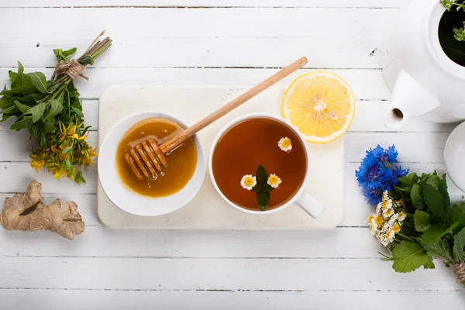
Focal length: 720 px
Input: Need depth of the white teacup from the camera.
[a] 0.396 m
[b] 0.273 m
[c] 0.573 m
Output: c
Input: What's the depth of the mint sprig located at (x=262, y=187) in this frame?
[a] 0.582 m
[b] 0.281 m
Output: a
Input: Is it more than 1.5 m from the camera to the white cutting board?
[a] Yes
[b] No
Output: b
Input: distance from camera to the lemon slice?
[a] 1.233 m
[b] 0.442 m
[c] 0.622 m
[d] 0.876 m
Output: c
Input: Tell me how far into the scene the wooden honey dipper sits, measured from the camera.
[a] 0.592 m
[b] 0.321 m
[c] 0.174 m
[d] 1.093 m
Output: a
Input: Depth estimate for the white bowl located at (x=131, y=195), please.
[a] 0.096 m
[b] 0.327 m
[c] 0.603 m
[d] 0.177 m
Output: c
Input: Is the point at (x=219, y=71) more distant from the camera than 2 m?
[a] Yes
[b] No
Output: b
